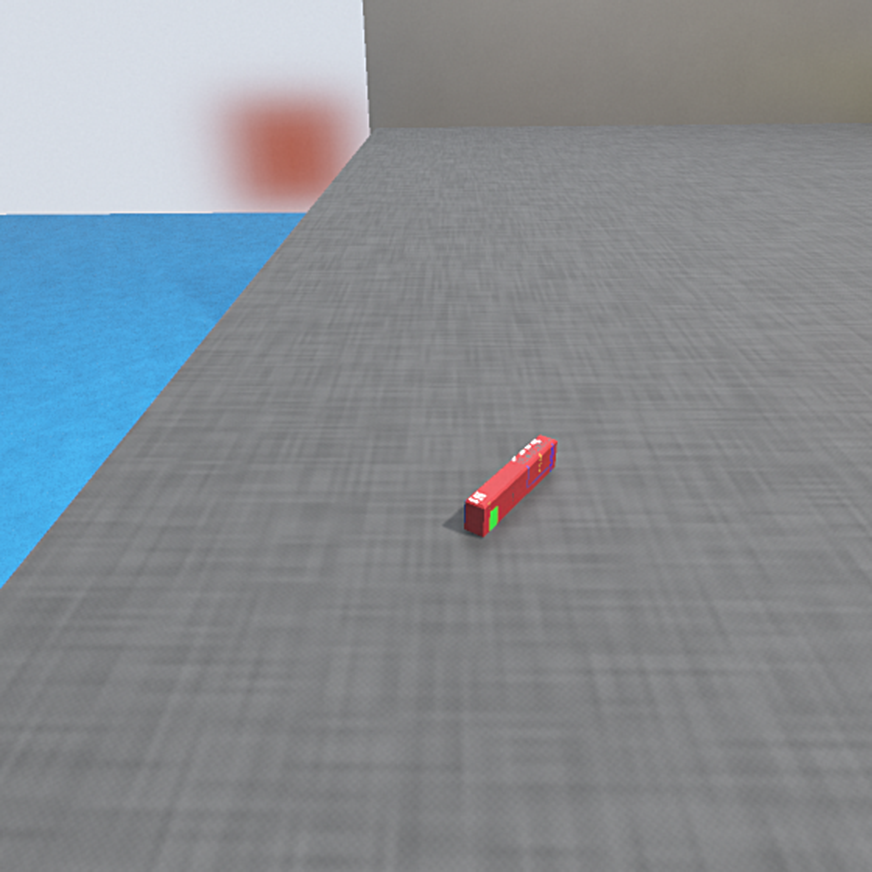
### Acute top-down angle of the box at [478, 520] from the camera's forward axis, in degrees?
36°.

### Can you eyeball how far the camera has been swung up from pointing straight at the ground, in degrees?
60°.

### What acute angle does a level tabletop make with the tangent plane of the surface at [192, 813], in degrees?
0°.

